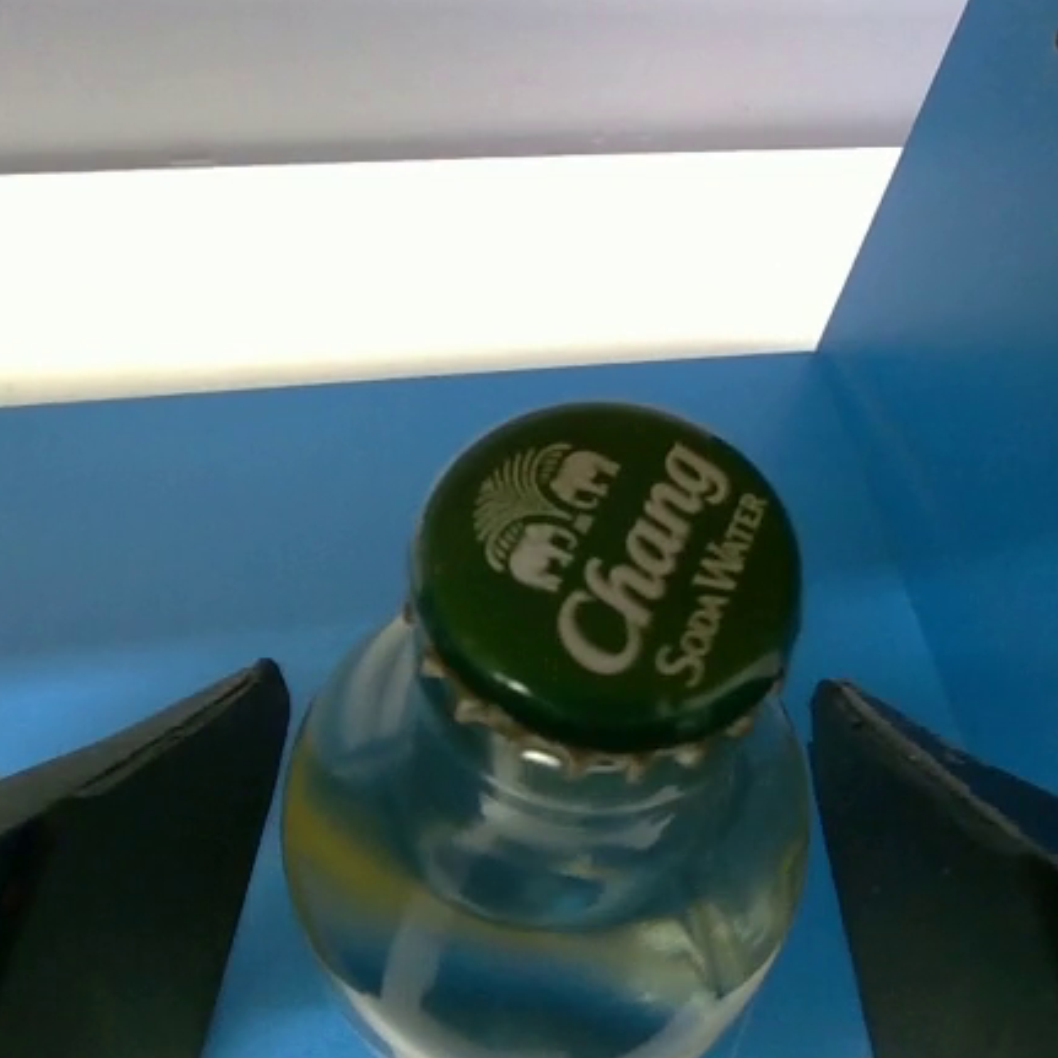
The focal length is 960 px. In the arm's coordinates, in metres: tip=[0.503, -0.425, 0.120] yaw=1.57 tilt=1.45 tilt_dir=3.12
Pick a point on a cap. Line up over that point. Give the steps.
Cap: at (605, 556)
Spot straight below the gripper: (544, 699)
Offset right in the image: about -0.001 m
Offset up in the image: about -0.015 m, ignoring height (the point only appears above the landing spot because of the viewpoint)
Image right, in the arm's axes = (cos(yaw), sin(yaw)) = (cos(1.57), sin(1.57)) = (0.001, 1.000)
Image up, in the arm's axes = (-sin(yaw), cos(yaw)) = (-1.000, 0.001)
Move = offset right * image right + offset up * image up = -0.001 * (0.001, 1.000) + (-0.015) * (-1.000, 0.001) = (0.015, -0.001) m
Target = tip + move = (0.503, -0.425) + (0.015, -0.001) = (0.518, -0.426) m
Distance to move = sqrt(0.015^2 + (-0.001)^2) = 0.015 m
Already lined up (within 0.02 m)? 0.015 < 0.02, so yes
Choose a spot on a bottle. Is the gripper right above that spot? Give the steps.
Bottle: at (546, 813)
Spot straight below the gripper: (544, 699)
Offset right in the image: about -0.004 m
Offset up in the image: about -0.033 m
Image right, in the arm's axes = (cos(yaw), sin(yaw)) = (cos(1.57), sin(1.57)) = (0.001, 1.000)
Image up, in the arm's axes = (-sin(yaw), cos(yaw)) = (-1.000, 0.001)
Move = offset right * image right + offset up * image up = -0.004 * (0.001, 1.000) + (-0.033) * (-1.000, 0.001) = (0.033, -0.004) m
Target = tip + move = (0.503, -0.425) + (0.033, -0.004) = (0.536, -0.429) m
Distance to move = sqrt(0.033^2 + (-0.004)^2) = 0.033 m
Lined up (within 0.02 m)? 0.033 >= 0.02, so no
